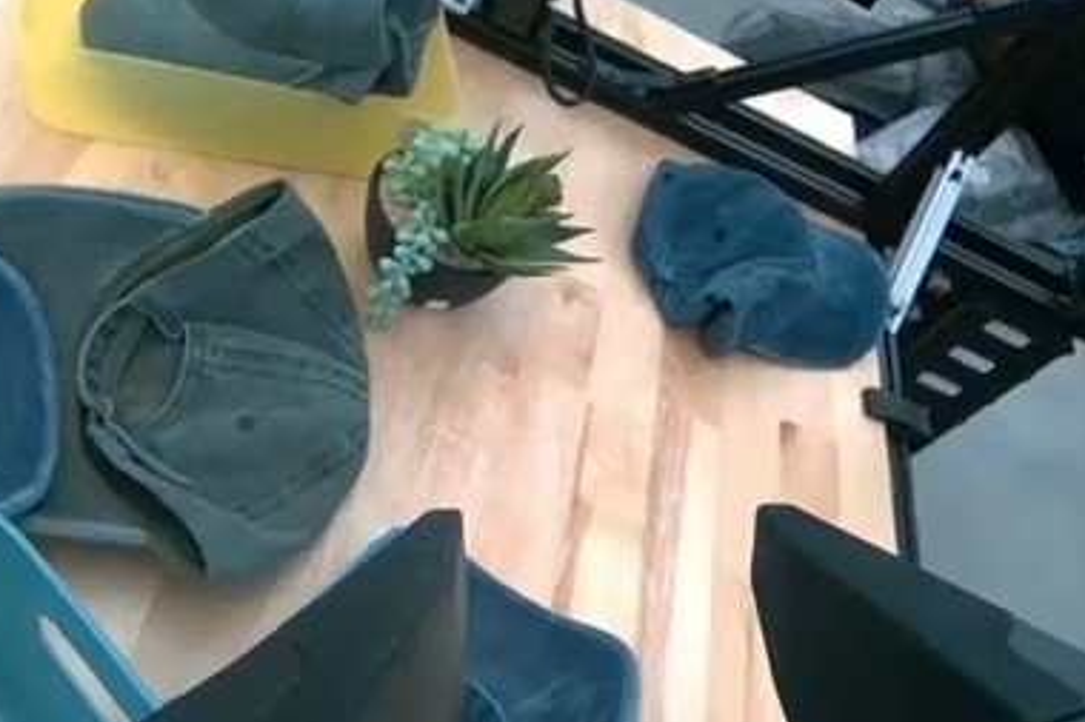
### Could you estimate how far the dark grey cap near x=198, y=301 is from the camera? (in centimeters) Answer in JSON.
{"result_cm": 45.5}

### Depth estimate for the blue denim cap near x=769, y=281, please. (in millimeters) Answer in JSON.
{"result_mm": 630}

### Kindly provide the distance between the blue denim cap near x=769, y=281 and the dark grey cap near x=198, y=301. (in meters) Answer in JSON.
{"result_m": 0.374}

